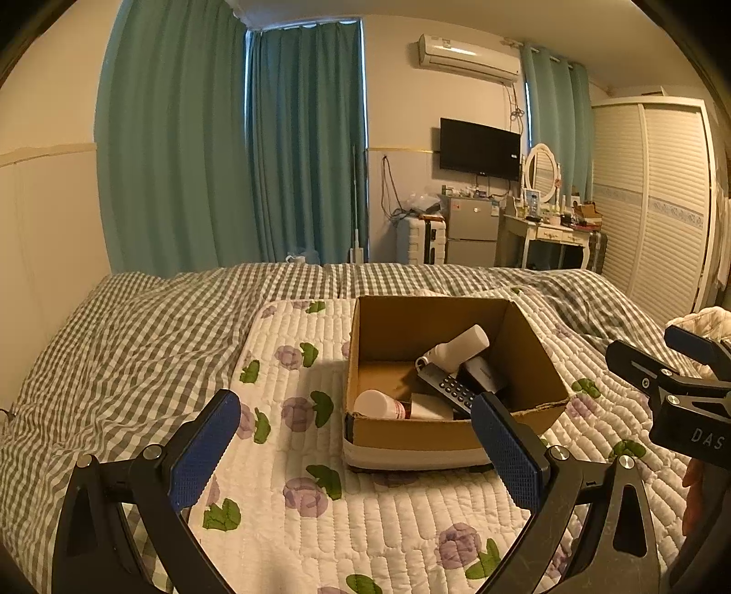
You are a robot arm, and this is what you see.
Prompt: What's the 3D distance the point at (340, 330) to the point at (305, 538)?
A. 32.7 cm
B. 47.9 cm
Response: A.

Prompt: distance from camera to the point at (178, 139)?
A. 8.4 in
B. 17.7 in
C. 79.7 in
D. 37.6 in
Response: D.

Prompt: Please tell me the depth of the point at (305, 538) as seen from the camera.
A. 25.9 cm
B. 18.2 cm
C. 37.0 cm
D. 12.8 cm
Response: B.

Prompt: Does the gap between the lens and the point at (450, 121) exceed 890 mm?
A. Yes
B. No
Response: A.

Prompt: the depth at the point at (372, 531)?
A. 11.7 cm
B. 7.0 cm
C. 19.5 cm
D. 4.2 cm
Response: C.

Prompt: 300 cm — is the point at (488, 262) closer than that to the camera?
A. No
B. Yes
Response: B.

